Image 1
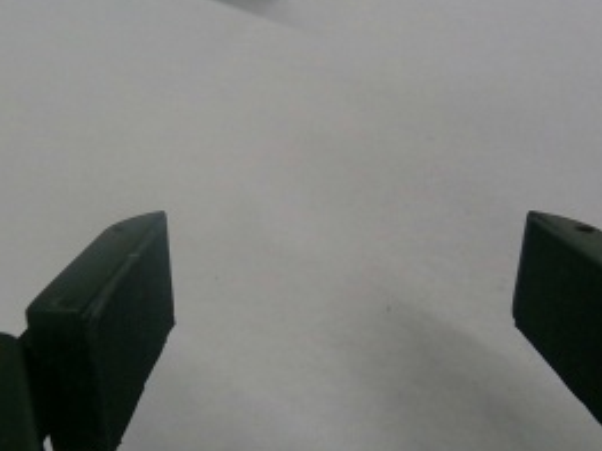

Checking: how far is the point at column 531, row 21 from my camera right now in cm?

18.6 centimeters

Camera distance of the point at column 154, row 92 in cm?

19.5 centimeters

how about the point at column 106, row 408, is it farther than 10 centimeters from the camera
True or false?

false

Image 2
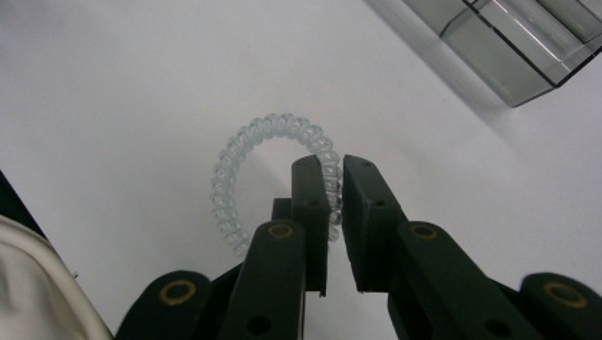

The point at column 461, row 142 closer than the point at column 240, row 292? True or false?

false

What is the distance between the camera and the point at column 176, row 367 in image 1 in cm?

14.2 centimeters

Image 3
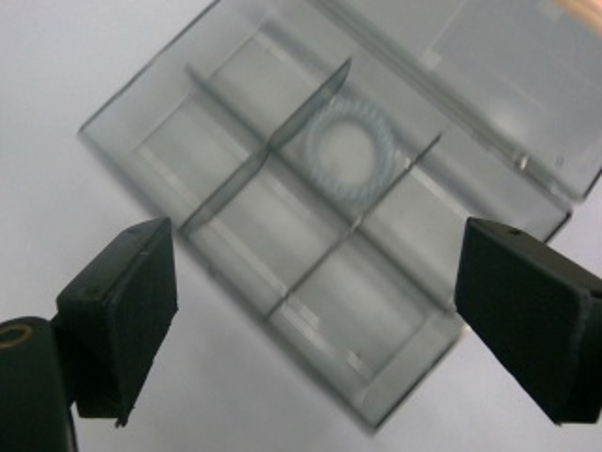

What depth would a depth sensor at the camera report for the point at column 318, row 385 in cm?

20.6 centimeters

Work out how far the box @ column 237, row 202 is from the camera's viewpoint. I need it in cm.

22.0 centimeters

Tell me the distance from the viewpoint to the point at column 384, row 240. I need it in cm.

21.7 centimeters

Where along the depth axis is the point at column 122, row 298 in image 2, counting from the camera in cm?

19.1 centimeters

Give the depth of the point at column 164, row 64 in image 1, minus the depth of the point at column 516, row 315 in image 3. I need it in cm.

11.9 centimeters

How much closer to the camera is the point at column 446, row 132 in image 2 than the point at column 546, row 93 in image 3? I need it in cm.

3.7 centimeters

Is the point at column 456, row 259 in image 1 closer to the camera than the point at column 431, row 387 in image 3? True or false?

true

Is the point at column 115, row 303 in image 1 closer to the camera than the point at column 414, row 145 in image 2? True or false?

true

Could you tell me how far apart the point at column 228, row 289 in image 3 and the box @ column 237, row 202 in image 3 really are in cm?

4.6 centimeters

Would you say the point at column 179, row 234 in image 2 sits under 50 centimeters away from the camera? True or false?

true

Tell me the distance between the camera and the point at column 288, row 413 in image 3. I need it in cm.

20.4 centimeters

